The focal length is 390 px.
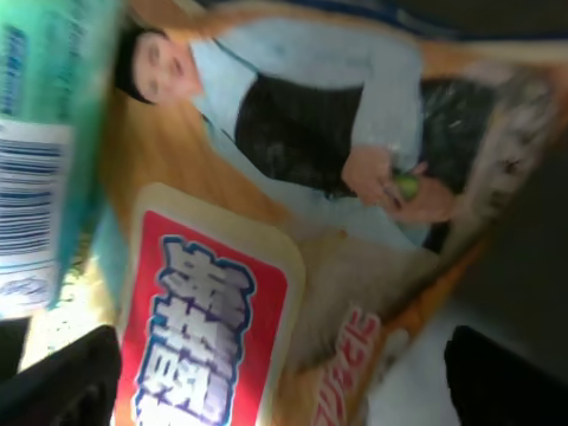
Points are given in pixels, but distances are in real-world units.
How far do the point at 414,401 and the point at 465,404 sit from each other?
43mm

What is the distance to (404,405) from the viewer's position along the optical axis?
12.2 centimetres

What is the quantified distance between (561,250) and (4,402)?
140 mm

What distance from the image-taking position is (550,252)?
0.376 ft

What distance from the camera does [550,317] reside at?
0.381 ft

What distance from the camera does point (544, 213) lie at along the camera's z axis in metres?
0.114

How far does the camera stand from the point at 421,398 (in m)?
0.122

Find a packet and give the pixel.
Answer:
(289,155)

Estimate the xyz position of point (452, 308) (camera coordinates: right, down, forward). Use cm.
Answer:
(5.2, 2.9, 11.8)

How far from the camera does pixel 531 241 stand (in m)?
0.115

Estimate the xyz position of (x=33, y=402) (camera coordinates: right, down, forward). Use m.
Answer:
(-0.044, 0.033, 0.066)

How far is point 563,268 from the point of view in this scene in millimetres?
115

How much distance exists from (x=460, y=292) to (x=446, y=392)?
0.033 metres

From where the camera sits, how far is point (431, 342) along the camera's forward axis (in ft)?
0.392

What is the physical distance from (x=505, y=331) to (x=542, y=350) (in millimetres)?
12
